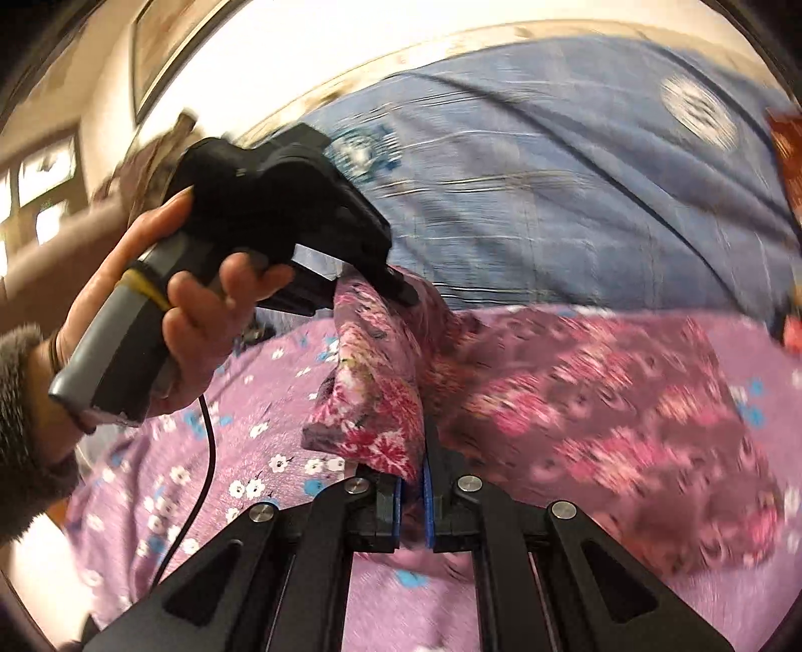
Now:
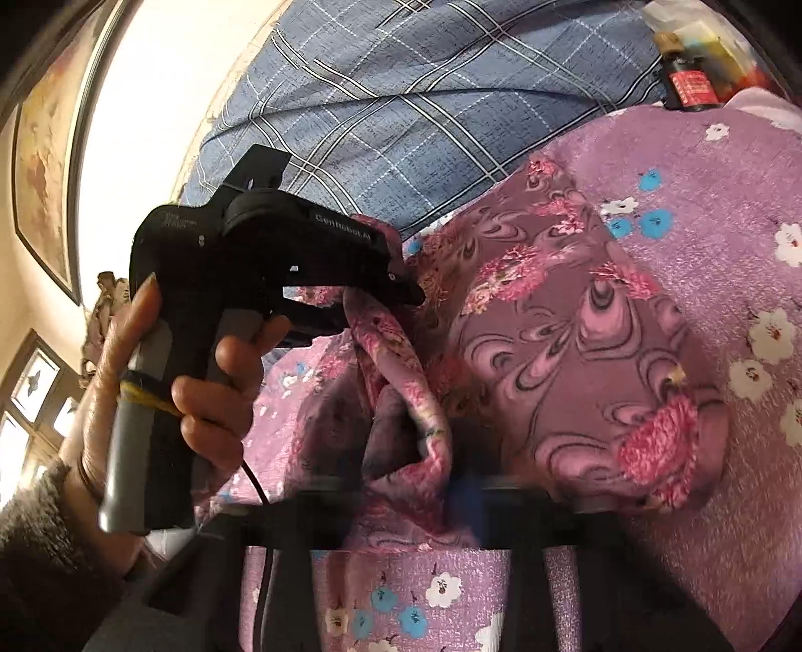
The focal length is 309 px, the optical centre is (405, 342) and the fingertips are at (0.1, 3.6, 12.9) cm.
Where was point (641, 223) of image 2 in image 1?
[749, 413]
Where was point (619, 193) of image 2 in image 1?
[737, 383]
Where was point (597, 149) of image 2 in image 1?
[728, 339]
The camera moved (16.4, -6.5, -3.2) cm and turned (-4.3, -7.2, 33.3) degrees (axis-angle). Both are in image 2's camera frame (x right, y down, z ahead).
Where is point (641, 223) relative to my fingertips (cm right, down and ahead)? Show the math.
Same point in image 1: (749, 413)
Lens distortion: too large to triangulate
Estimated depth ≈ 12.3 cm
Right of the camera ≈ 12.9 cm
Down from the camera ≈ -6.5 cm
Offset = (right, down, depth) - fingertips = (12.9, -6.5, 12.3) - (0.1, 3.6, 12.9) = (12.8, -10.1, -0.6) cm
Between the fingers? no
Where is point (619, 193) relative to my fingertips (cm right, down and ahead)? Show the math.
Same point in image 1: (737, 383)
Lens distortion: too large to triangulate
Estimated depth ≈ 14.6 cm
Right of the camera ≈ 13.7 cm
Down from the camera ≈ -9.5 cm
Offset = (right, down, depth) - fingertips = (13.7, -9.5, 14.6) - (0.1, 3.6, 12.9) = (13.6, -13.1, 1.7) cm
Between the fingers? no
